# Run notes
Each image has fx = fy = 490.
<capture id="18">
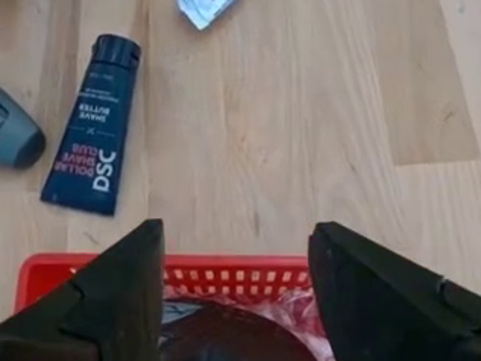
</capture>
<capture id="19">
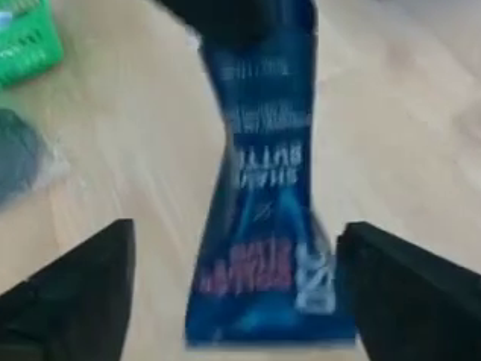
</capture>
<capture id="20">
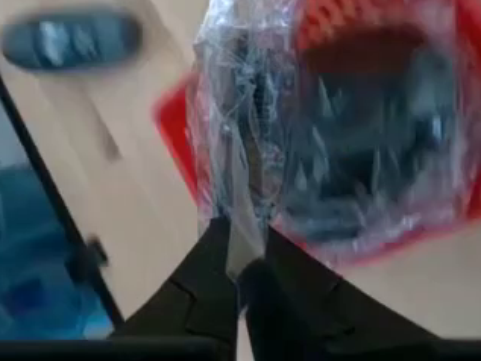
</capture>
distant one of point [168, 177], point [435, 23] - Point [168, 177]
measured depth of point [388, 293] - 26.8 cm
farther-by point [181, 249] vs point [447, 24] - 17.1 cm
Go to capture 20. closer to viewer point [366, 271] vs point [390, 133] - Point [390, 133]
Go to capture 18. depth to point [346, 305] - 9.0 cm
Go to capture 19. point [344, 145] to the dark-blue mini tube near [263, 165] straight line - 20.3 cm
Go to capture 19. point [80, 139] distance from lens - 35.2 cm
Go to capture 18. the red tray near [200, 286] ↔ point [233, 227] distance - 5.9 cm
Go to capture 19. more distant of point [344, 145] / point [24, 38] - Point [24, 38]
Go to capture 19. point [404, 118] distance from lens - 31.0 cm
